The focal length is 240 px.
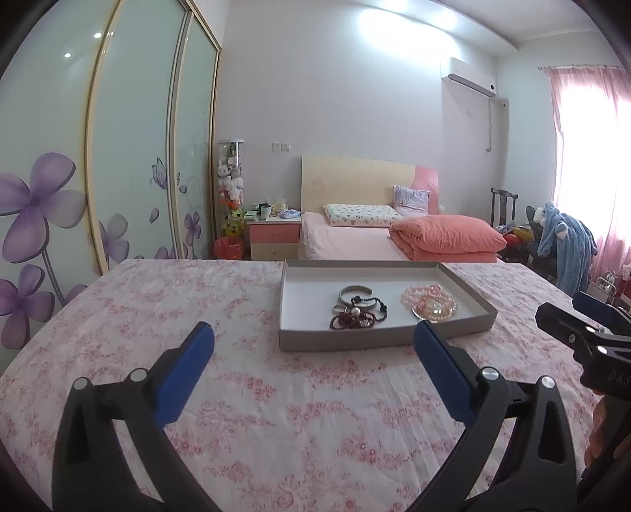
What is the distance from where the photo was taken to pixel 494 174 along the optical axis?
240.1 centimetres

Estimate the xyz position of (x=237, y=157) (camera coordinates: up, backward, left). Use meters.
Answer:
(0.882, -1.948, 0.684)

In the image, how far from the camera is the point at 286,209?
2209 mm

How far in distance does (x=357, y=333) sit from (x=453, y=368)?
199 mm

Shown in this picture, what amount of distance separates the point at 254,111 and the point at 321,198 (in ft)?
3.575

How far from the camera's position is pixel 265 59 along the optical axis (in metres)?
1.757

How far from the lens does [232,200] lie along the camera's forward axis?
205.2 cm

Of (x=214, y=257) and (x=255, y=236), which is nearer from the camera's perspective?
(x=255, y=236)

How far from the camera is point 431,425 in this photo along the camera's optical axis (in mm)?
167

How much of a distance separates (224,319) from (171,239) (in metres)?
1.383

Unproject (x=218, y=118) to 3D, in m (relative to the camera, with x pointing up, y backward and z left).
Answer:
(1.344, -1.934, 0.934)

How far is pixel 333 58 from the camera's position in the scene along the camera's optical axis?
5.958 feet

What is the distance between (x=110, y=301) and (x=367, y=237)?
1.607 metres

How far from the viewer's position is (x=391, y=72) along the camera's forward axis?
1.904 metres

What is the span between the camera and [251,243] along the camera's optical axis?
2.066 metres

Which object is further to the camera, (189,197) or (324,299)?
(189,197)

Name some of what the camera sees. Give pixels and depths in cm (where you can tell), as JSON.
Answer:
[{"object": "small silver ring", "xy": [339, 308]}, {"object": "pink floral bedspread", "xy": [166, 315], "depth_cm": 30.9}, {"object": "silver open bangle", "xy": [355, 292]}]

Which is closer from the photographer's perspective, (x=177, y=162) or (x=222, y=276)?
(x=222, y=276)
